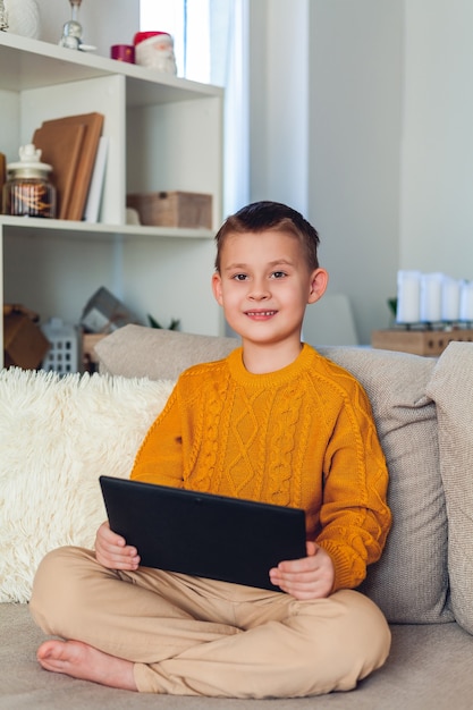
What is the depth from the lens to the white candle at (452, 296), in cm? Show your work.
Edges: (451, 278), (450, 322)
True size parallel to the image plane ≈ 13.3 cm
Size in the image = √((451 - 450)² + (322 - 278)²) = 44 px
Focal length ≈ 950 px
Distance from the camera = focal length · true size / size in the image = 950 · 13.3 / 44 = 287.2 cm
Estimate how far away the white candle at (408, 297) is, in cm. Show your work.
Edges: (409, 270), (408, 324)
True size parallel to the image plane ≈ 15.6 cm
Size in the image = √((409 - 408)² + (324 - 270)²) = 54 px
Distance from the camera = focal length · true size / size in the image = 950 · 15.6 / 54 = 274.4 cm
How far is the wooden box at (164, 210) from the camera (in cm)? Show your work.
Edges: (126, 206), (212, 212)
True size parallel to the image plane ≈ 21.6 cm
Size in the image = √((212 - 126)² + (212 - 206)²) = 86 px
Distance from the camera = focal length · true size / size in the image = 950 · 21.6 / 86 = 238.6 cm
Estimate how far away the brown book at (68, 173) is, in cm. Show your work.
Edges: (83, 114), (60, 219)
True size parallel to the image plane ≈ 24.2 cm
Size in the image = √((83 - 60)² + (219 - 114)²) = 107 px
Distance from the camera = focal length · true size / size in the image = 950 · 24.2 / 107 = 214.9 cm
